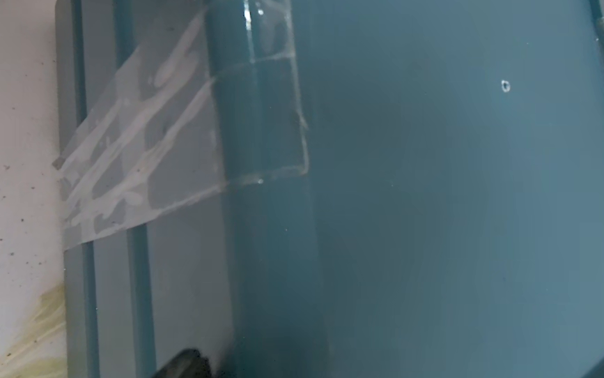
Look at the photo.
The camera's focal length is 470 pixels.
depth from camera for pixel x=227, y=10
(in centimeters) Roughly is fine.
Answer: It's about 10 centimeters away.
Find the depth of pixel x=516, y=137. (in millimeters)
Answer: The depth is 143 millimeters.
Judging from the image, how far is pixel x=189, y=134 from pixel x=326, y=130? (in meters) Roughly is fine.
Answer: Roughly 0.03 meters in a straight line.
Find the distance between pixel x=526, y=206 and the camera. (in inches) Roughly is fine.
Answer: 6 inches from the camera.
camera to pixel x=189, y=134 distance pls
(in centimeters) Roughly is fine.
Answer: About 11 centimeters from the camera.
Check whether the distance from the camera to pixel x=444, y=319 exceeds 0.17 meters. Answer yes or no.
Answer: No
